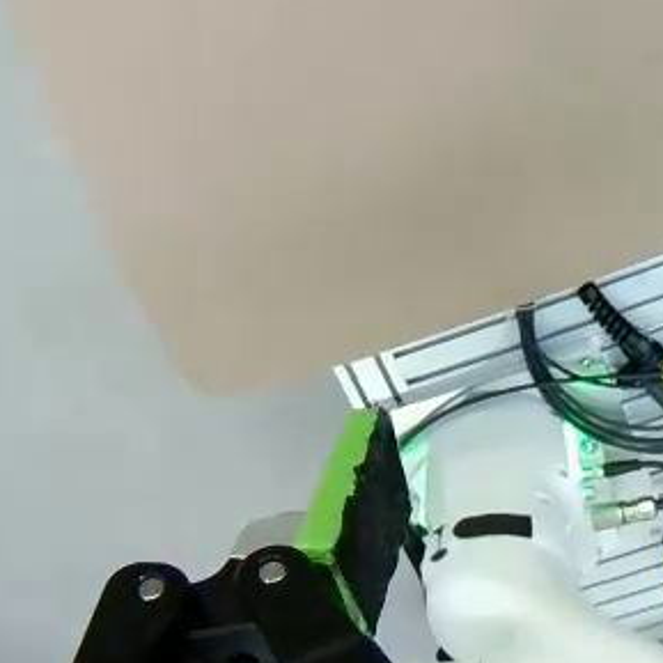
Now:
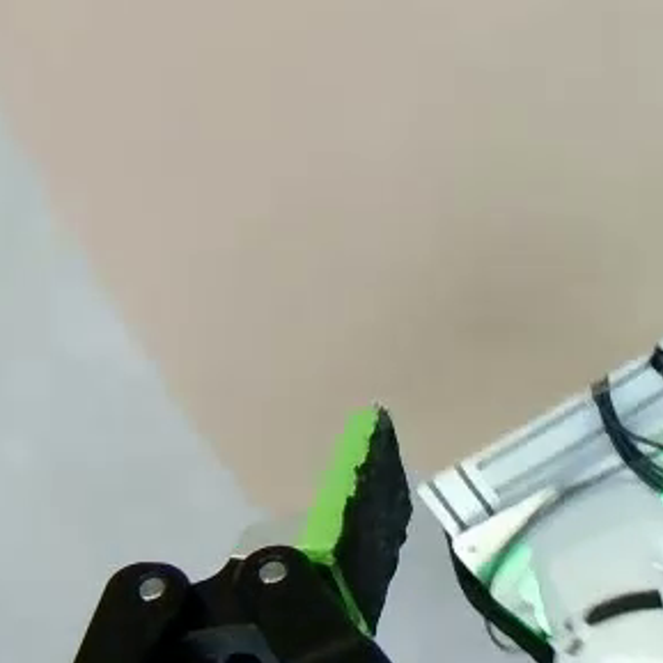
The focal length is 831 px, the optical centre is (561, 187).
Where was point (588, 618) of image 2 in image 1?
[458, 530]
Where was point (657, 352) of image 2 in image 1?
[587, 284]
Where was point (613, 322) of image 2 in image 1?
[539, 254]
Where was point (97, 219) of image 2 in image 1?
[66, 62]
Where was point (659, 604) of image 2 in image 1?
[527, 531]
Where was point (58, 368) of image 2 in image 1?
[30, 175]
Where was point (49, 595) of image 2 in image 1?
out of view
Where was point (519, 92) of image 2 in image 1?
[490, 13]
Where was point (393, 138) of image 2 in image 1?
[359, 35]
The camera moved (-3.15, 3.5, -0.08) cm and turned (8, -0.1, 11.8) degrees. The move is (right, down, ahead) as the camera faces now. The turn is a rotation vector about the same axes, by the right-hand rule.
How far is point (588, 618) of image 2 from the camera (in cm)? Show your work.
In image 1: (458, 530)
Lens distortion: too large to triangulate
Estimated depth ≈ 53.7 cm
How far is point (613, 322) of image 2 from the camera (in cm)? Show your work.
In image 1: (539, 254)
Lens distortion: small
Without the rotation = (539, 254) rotated by (-8, 0.1, -11.8) degrees = (567, 375)
Shift in y = 375 - 322 = 53 px
Pixels from centre = 375 - 187 = 188 px
Depth = (focal length × move down - pixels from centre × move ahead) / shift = (831 × 3.5 - 188 × (-0.08)) / 53 = (2908.5 - (-15.04)) / 53 = 2923.54 / 53 = 55.2 cm
